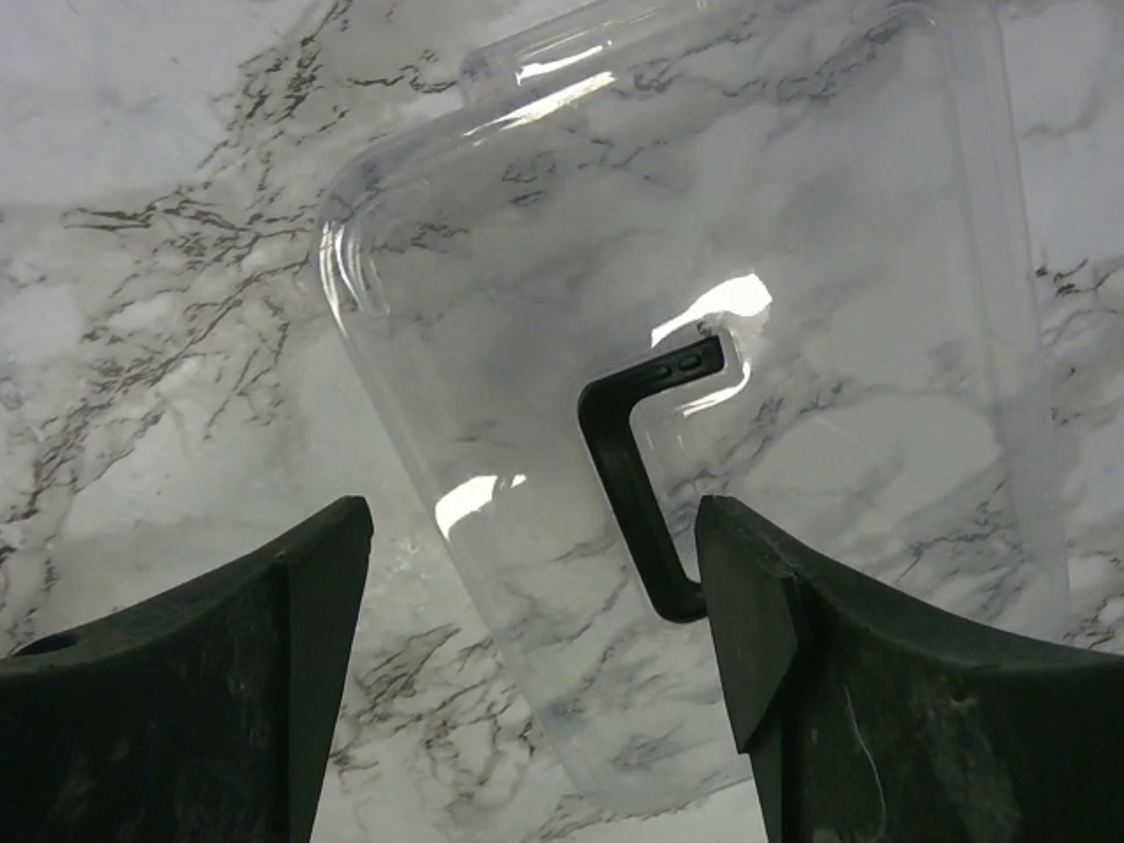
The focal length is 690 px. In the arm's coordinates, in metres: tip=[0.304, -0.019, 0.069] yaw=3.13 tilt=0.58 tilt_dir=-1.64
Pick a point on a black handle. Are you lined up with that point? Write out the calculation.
Black handle: at (606, 403)
Where the gripper would land: (530, 433)
Error right in the picture ≈ 0.019 m
Error up in the picture ≈ 0.015 m
Picture right, in the arm's axes = (cos(yaw), sin(yaw)) = (cos(3.13), sin(3.13)) = (-1.000, 0.012)
Picture up, in the arm's axes = (-sin(yaw), cos(yaw)) = (-0.012, -1.000)
Move = error right · picture right + error up · picture up = 0.019 · (-1.000, 0.012) + 0.015 · (-0.012, -1.000) = (-0.019, -0.015) m
Goal = tip + move = (0.304, -0.019) + (-0.019, -0.015) = (0.285, -0.034) m
Length of the move = √((-0.019)² + (-0.015)²) = 0.024 m
Lined up (within 0.02 m)? 0.024 ≥ 0.02, so no
